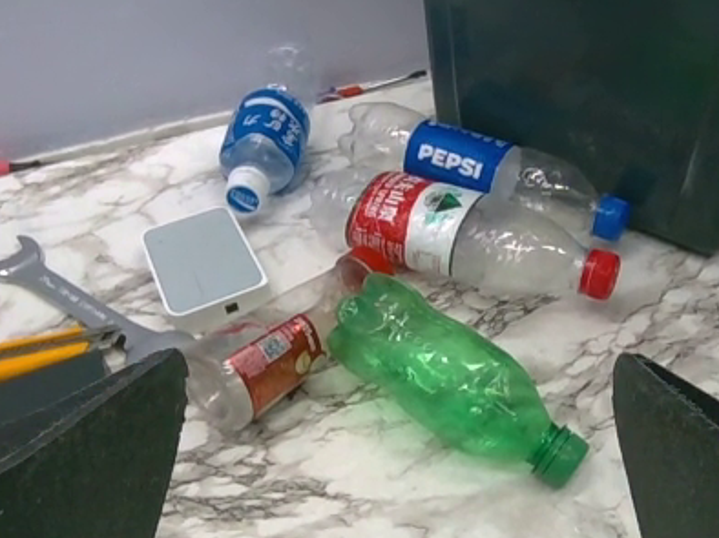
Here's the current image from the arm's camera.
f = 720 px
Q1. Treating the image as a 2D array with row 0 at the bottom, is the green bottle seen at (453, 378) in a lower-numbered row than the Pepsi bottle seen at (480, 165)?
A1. yes

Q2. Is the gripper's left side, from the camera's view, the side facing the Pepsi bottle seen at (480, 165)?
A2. no

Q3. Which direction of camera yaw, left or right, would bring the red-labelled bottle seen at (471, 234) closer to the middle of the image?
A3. right

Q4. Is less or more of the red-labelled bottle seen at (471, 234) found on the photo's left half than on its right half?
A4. less

